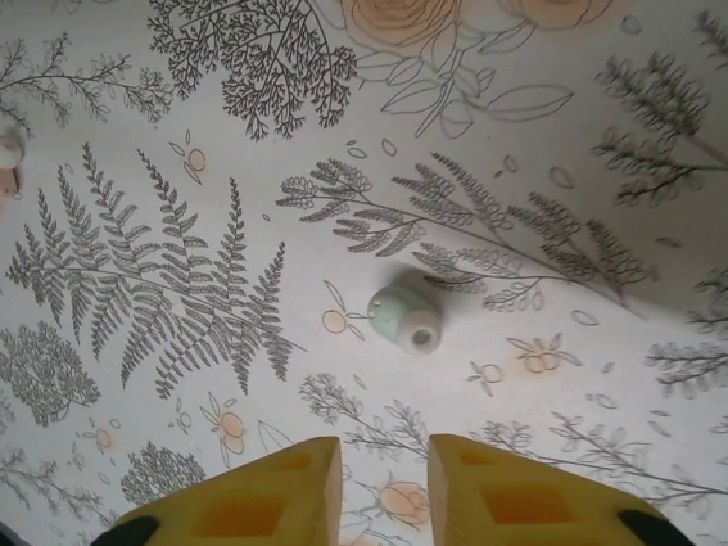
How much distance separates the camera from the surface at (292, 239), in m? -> 0.164 meters
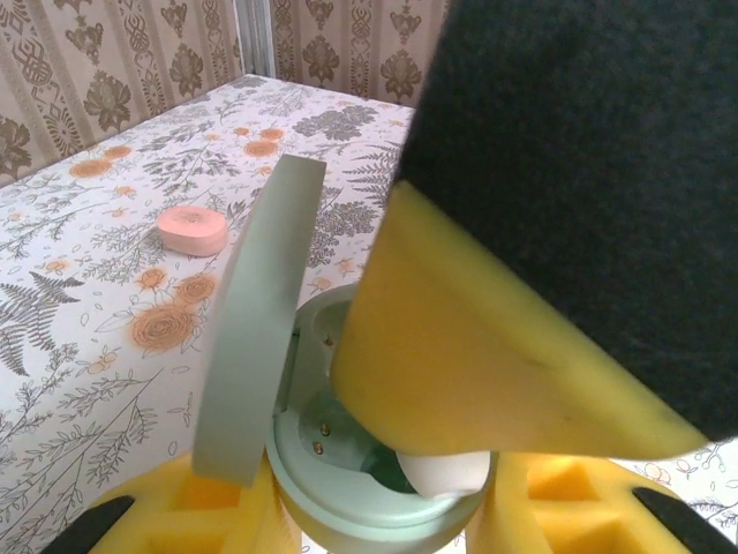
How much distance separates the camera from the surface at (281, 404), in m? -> 0.074 meters
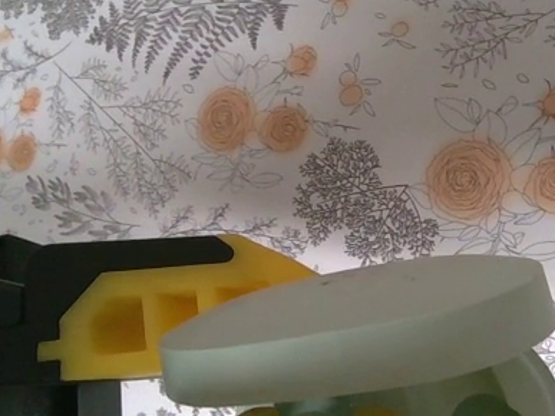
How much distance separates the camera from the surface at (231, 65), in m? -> 0.343 meters
